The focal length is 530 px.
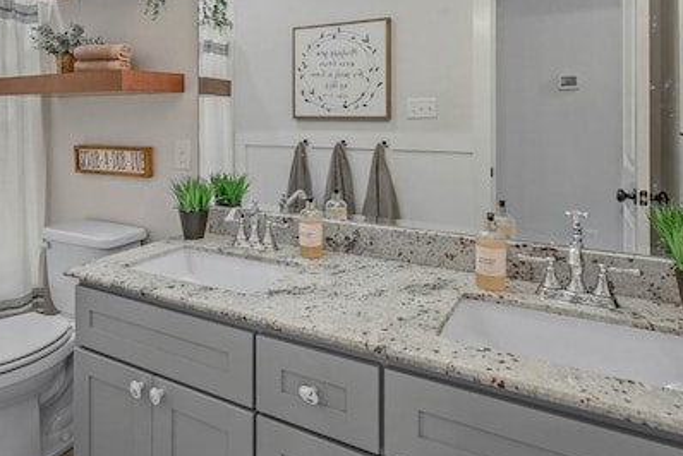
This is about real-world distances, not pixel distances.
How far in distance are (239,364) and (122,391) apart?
45 centimetres

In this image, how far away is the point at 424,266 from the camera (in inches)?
64.2

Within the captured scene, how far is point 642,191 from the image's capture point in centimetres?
141

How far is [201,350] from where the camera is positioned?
1.29 m

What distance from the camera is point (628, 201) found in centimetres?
143

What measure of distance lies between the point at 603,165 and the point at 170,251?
51.0 inches

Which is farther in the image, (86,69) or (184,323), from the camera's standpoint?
(86,69)

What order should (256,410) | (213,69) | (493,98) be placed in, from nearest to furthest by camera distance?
(256,410)
(493,98)
(213,69)

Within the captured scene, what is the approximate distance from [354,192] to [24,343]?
1277mm

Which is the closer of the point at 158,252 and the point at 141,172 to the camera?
the point at 158,252

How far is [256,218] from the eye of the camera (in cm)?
181

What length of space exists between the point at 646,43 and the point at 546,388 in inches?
36.4

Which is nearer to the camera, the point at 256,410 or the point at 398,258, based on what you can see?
the point at 256,410

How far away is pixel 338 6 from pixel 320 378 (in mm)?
1158

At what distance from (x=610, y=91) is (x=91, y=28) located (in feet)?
6.51

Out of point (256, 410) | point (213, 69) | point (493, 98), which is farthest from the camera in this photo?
point (213, 69)

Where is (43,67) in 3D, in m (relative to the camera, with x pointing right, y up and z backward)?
(-1.41, 0.75, -2.31)

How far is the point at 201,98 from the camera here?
6.42 ft

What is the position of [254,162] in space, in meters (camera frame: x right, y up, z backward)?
(-0.32, 0.24, -1.92)

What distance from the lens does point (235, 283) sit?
1688 mm

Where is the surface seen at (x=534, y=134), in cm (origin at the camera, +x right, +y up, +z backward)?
(51, 26, -150)

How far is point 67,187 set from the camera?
2.36 meters

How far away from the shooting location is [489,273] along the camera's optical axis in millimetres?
1389
